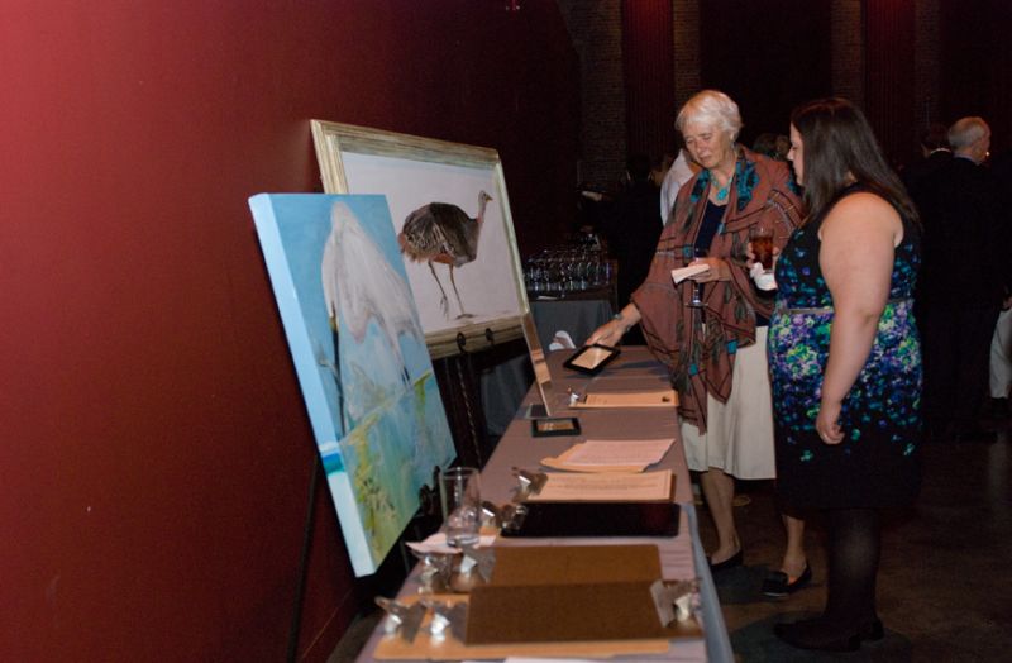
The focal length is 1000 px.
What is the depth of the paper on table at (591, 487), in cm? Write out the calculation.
Edges: (530, 494), (673, 494)
Physical size ≈ 28.6 cm
Size in the image = 673 - 530 = 143 px
Depth = focal length * physical size / size in the image = 1000 * 28.6 / 143 = 200.0 cm
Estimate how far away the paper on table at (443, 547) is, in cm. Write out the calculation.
Edges: (406, 542), (492, 545)
Physical size ≈ 14.8 cm
Size in the image = sqrt((492 - 406)^2 + (545 - 542)^2) = 86 px
Depth = focal length * physical size / size in the image = 1000 * 14.8 / 86 = 172.1 cm
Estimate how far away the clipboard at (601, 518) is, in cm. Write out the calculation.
Edges: (503, 520), (680, 520)
Physical size ≈ 31.9 cm
Size in the image = 680 - 503 = 177 px
Depth = focal length * physical size / size in the image = 1000 * 31.9 / 177 = 180.2 cm
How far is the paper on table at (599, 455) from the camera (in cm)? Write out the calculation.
Edges: (542, 459), (664, 457)
Physical size ≈ 27.6 cm
Size in the image = sqrt((664 - 542)^2 + (459 - 457)^2) = 122 px
Depth = focal length * physical size / size in the image = 1000 * 27.6 / 122 = 226.2 cm
